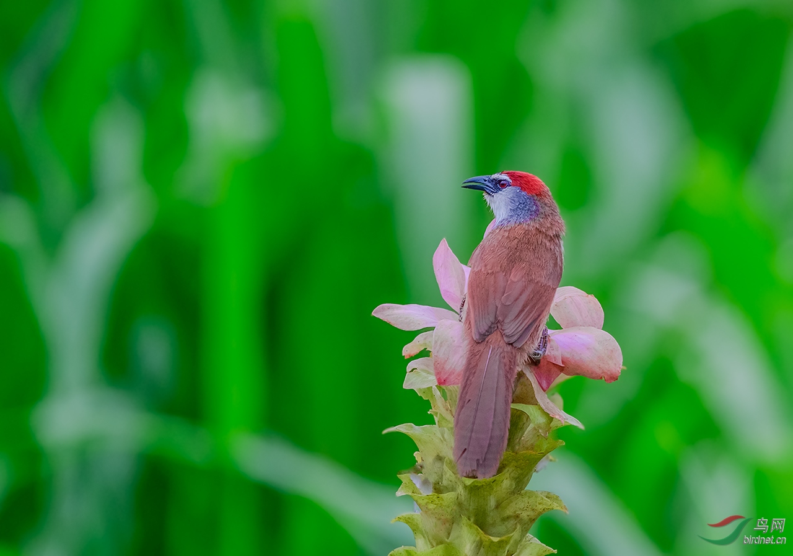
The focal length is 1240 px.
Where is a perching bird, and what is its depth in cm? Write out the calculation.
Position in the image: (504, 312)
Opposite edges: (473, 476), (530, 173)
Apparent span = √((530 − 473)² + (476 − 173)²) = 308 px
True span ≈ 16.8 cm
Distance from the camera = focal length × true span ÷ apparent span = 1240 × 16.8 ÷ 308 = 67.6 cm
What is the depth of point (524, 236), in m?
0.73
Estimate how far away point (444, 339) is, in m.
0.60
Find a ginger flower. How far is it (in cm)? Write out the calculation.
Position in the image: (450, 340)
Opposite edges: (374, 314), (622, 354)
Apparent span = √((622 − 374)² + (354 − 314)²) = 251 px
True span ≈ 12.4 cm
Distance from the camera = focal length × true span ÷ apparent span = 1240 × 12.4 ÷ 251 = 61.3 cm
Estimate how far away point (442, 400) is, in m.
0.64
